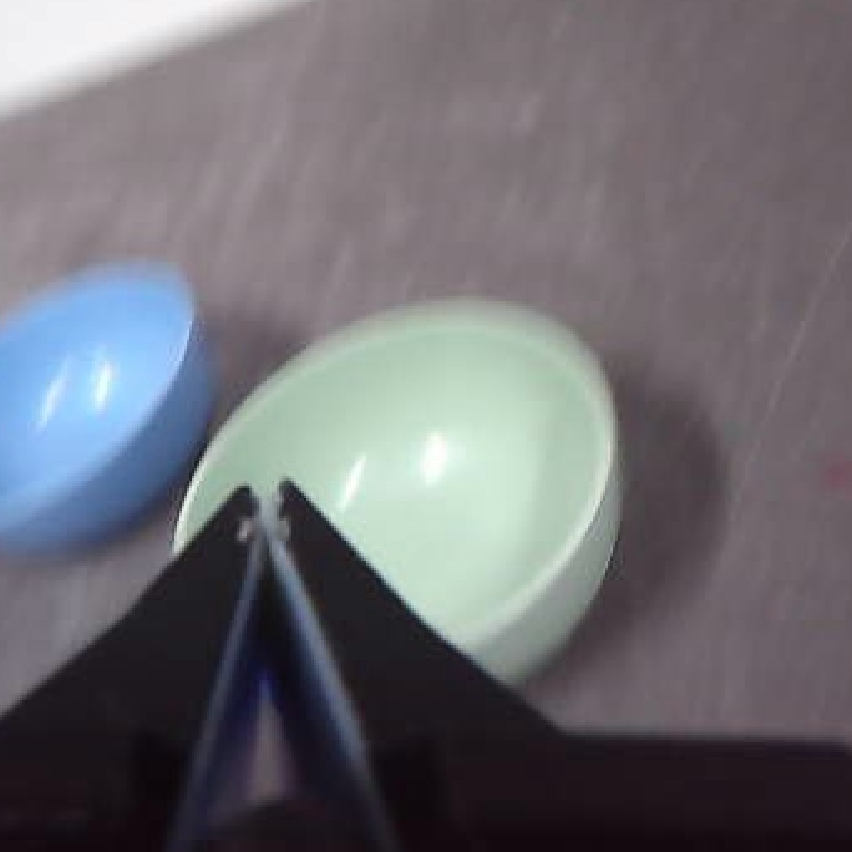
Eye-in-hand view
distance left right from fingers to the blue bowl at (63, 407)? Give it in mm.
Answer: 91 mm to the left
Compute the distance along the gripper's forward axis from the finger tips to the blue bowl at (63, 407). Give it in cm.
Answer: about 34.2 cm
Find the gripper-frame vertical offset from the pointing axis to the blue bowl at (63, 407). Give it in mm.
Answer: 158 mm down
